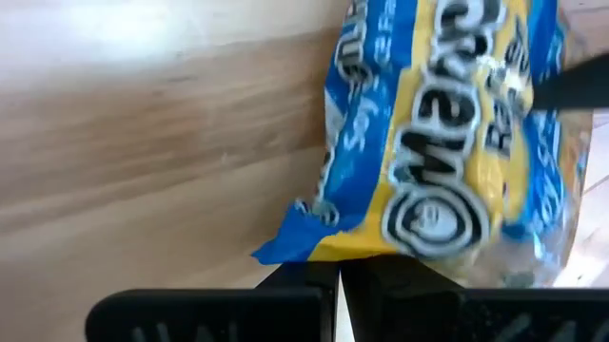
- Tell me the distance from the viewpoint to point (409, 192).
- 83mm
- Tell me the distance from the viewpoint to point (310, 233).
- 80mm
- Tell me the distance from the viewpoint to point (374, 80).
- 89mm
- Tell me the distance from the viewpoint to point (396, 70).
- 89mm
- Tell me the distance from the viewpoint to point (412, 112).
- 88mm
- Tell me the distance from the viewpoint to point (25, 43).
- 64mm
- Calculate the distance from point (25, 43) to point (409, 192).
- 94mm
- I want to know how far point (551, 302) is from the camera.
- 35mm
